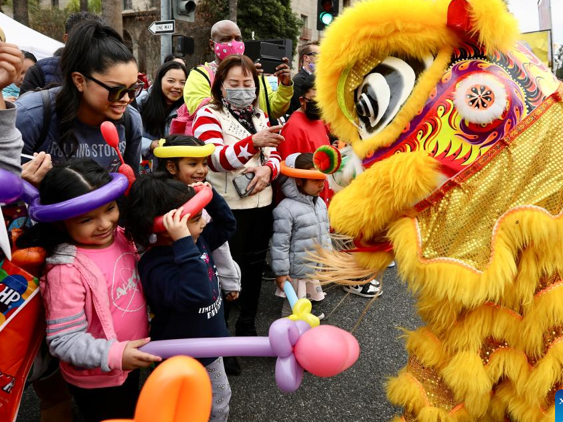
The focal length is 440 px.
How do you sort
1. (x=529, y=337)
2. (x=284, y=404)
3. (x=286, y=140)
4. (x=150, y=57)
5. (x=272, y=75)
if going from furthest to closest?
(x=150, y=57) → (x=272, y=75) → (x=286, y=140) → (x=284, y=404) → (x=529, y=337)

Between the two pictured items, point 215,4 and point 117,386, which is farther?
point 215,4

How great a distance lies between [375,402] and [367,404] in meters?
0.04

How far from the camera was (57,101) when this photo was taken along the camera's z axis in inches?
63.9

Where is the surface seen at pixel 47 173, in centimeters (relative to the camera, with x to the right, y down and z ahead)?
(-76, -12, 140)

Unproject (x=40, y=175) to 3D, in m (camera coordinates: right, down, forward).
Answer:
(-0.79, -0.12, 1.41)

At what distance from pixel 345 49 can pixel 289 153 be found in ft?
6.06

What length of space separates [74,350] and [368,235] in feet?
3.11

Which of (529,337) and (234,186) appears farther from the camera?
(234,186)

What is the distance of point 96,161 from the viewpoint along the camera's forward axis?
1.59 m

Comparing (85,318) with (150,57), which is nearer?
(85,318)

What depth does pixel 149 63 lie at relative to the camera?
19.1m

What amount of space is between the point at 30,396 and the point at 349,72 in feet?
7.11

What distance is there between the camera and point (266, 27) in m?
20.4

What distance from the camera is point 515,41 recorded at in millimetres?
1247

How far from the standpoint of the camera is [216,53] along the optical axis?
11.3 feet

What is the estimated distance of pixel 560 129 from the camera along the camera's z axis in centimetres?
116

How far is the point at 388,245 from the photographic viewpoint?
1.33 m

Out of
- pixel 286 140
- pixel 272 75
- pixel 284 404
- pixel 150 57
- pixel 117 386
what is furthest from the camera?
pixel 150 57

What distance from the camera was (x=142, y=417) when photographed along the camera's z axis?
0.74 meters

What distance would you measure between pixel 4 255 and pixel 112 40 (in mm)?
893

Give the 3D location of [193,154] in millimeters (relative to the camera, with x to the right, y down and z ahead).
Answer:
(-391, -251, 1925)

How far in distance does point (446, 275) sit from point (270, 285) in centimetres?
264
